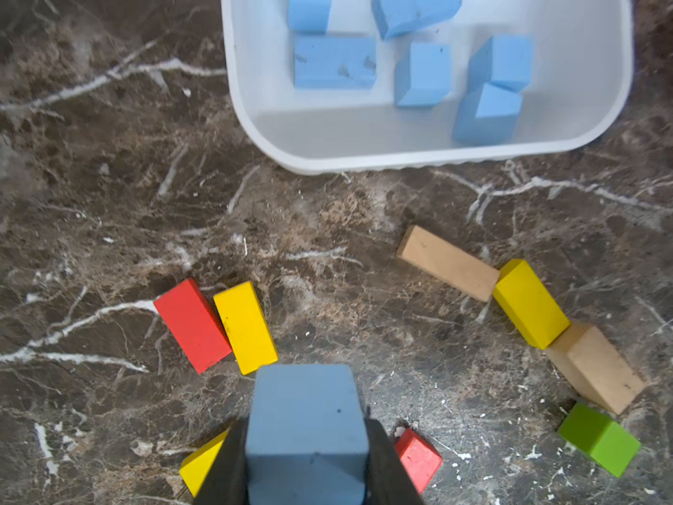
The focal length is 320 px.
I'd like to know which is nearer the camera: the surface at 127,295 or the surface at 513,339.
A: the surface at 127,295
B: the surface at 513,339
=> A
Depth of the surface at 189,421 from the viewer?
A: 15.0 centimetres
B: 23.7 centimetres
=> B
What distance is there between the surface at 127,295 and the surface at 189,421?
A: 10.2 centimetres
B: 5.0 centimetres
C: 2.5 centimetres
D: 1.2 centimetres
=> A
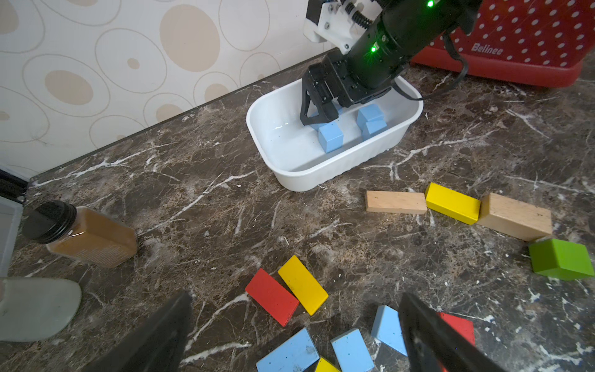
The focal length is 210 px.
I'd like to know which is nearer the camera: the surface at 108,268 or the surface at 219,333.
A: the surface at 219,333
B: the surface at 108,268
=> A
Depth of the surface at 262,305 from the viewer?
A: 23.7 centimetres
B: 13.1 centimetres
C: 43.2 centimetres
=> A
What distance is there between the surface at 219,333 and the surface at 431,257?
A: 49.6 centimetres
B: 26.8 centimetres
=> B
